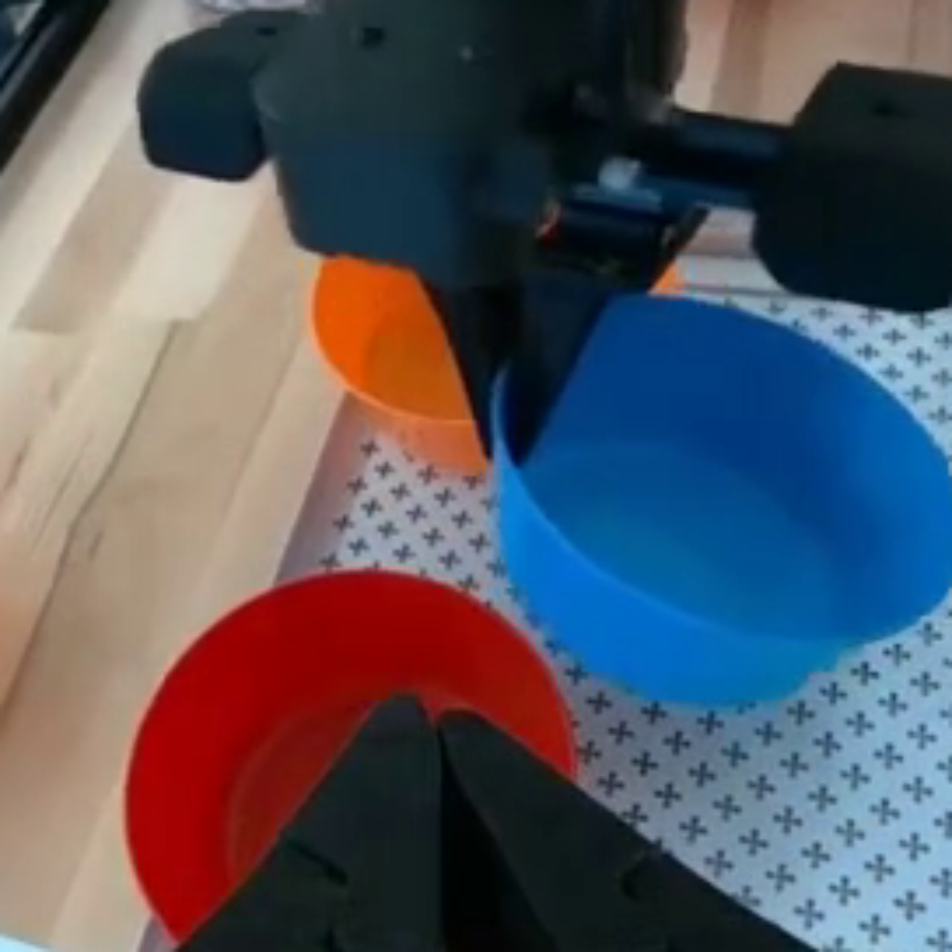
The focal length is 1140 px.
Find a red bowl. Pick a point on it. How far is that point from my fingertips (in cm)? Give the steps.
Where the fingertips would meet: pixel (447, 755), depth ~ 11.0 cm
Red bowl: pixel (351, 638), depth ~ 33.6 cm
Forward = object depth - fingertip depth = 33.6 - 11.0 = 22.6 cm
Right of the fingertips ~ -0.7 cm
Down from the fingertips ~ 0.5 cm
Distance = sqrt(forward**2 + right**2 + down**2) = sqrt(22.6**2 + (-0.7)**2 + 0.5**2) = 22.6 cm
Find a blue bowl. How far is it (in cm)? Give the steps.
Position in the image: (733, 516)
Edges: (546, 626), (873, 380)
Apparent size = sqrt((873 - 546)**2 + (626 - 380)**2) = 409 px
True size ~ 11.0 cm
Depth = focal length * true size / apparent size = 1140 * 11.0 / 409 = 30.7 cm
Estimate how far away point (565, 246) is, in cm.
24.9
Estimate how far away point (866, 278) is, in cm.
21.3
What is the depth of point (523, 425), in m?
0.293
